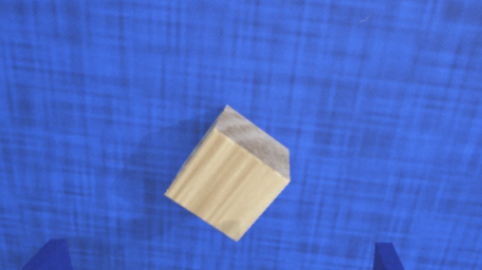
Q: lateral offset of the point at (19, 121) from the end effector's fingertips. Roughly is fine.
13 centimetres to the left
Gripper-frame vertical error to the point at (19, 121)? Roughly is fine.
2 centimetres up
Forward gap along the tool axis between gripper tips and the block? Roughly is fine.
5 centimetres
